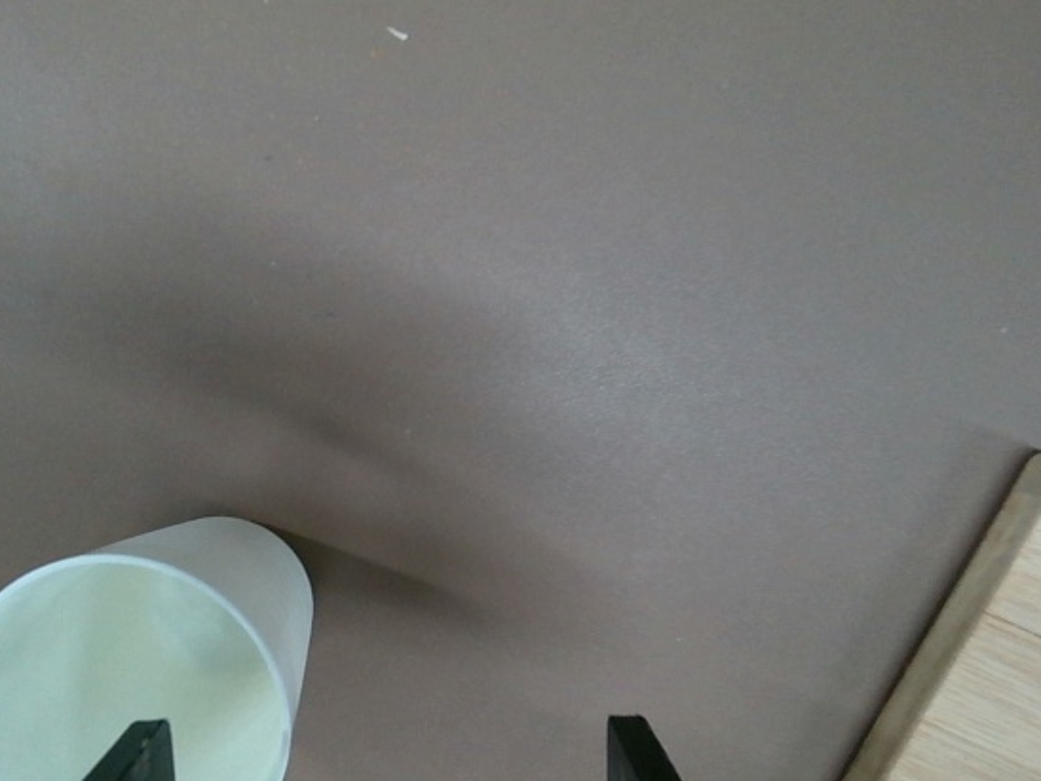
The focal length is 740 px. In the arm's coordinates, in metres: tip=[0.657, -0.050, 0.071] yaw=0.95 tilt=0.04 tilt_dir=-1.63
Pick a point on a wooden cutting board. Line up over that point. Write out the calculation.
Wooden cutting board: at (946, 761)
Spot straight below the gripper: (408, 616)
Offset right in the picture ≈ 0.165 m
Offset up in the picture ≈ -0.043 m
Picture right, in the arm's axes = (cos(yaw), sin(yaw)) = (cos(0.95), sin(0.95)) = (0.582, 0.813)
Picture up, in the arm's axes = (-sin(yaw), cos(yaw)) = (-0.813, 0.582)
Move = offset right × picture right + offset up × picture up = 0.165 × (0.582, 0.813) + (-0.043) × (-0.813, 0.582) = (0.131, 0.109) m
New position = tip + move = (0.657, -0.050) + (0.131, 0.109) = (0.788, 0.059) m
Distance to move = √(0.131² + 0.109²) = 0.170 m
Lined up before the move (within 0.02 m)? 0.170 ≥ 0.02, so no
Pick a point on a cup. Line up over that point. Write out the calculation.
Cup: at (177, 626)
Spot straight below the gripper: (408, 616)
Offset right in the picture ≈ -0.074 m
Offset up in the picture ≈ -0.003 m
Picture right, in the arm's axes = (cos(yaw), sin(yaw)) = (cos(0.95), sin(0.95)) = (0.582, 0.813)
Picture up, in the arm's axes = (-sin(yaw), cos(yaw)) = (-0.813, 0.582)
Move = offset right × picture right + offset up × picture up = -0.074 × (0.582, 0.813) + (-0.003) × (-0.813, 0.582) = (-0.041, -0.062) m
New position = tip + move = (0.657, -0.050) + (-0.041, -0.062) = (0.616, -0.112) m
Distance to move = √((-0.041)² + (-0.062)²) = 0.074 m
Lined up before the move (within 0.02 m)? 0.074 ≥ 0.02, so no
